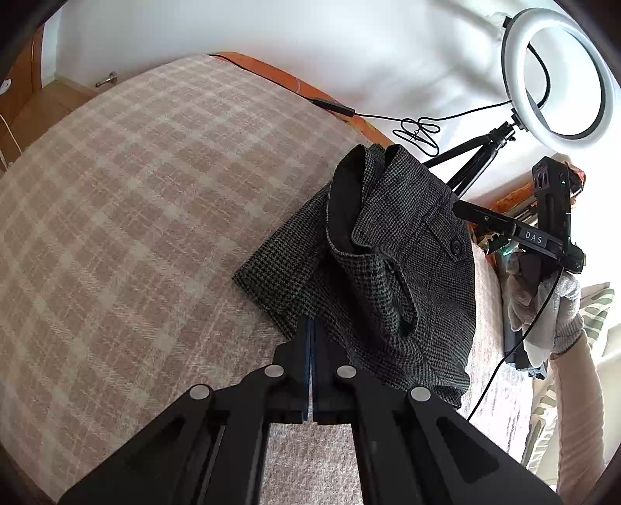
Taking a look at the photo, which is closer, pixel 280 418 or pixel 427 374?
pixel 280 418

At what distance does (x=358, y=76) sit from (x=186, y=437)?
44.6 centimetres

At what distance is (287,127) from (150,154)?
152 mm

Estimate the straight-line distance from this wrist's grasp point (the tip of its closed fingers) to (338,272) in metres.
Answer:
0.05

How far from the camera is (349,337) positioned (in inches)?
5.95

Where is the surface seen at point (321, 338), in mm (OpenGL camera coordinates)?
(5, -33, -101)

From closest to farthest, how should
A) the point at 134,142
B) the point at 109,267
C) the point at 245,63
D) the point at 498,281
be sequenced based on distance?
the point at 109,267 < the point at 134,142 < the point at 245,63 < the point at 498,281

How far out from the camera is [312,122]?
26.4 cm

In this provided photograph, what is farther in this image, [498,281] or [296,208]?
[498,281]

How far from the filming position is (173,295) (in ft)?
0.40

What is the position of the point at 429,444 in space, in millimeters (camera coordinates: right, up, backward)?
(31, -47, -43)

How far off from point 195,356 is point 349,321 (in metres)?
0.10

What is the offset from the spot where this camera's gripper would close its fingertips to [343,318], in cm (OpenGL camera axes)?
(2.2, -0.2, -2.4)

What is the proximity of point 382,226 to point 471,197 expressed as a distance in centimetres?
31.5

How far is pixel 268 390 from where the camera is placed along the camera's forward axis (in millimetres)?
69

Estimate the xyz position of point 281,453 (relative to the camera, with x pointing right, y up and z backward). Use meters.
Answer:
(-0.018, -0.118, -0.113)

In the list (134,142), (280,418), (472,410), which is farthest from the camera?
(472,410)

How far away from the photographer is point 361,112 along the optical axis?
1.153 feet

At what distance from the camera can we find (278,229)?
0.17m

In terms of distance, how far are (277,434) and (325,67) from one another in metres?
0.47

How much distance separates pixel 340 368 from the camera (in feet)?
0.26

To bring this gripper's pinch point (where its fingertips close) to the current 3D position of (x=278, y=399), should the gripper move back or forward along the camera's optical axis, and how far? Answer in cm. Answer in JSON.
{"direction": "back", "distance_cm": 6.2}

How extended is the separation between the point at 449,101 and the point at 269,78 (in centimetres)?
28.7

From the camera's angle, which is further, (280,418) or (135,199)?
(135,199)

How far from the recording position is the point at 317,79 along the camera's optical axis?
0.32 metres

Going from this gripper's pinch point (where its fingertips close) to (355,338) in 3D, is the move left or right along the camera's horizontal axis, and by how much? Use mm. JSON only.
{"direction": "right", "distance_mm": 31}

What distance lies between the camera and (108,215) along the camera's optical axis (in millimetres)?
115
